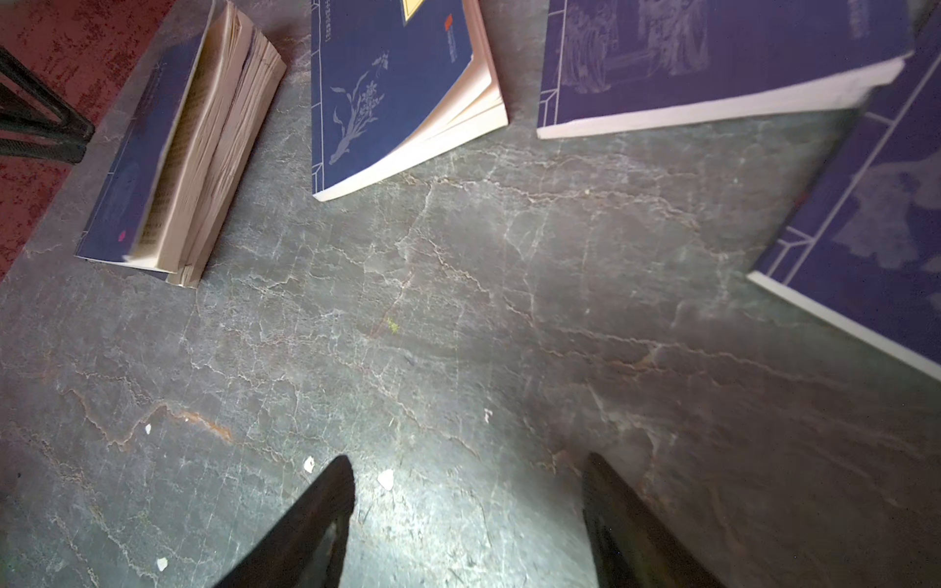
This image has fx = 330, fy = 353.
In gripper coordinates, the vertical delta from the gripper's pointing axis to the cover located at (851, 260) is 45 mm up.
The gap between the jaw tips and the book located at (407, 96) is about 184 mm.
Depth-wise, along the approach, the cover located at (851, 260) lies in front of the fingers by 47 mm.
In the photo, the cover located at (851, 260) is found to the right of the gripper.
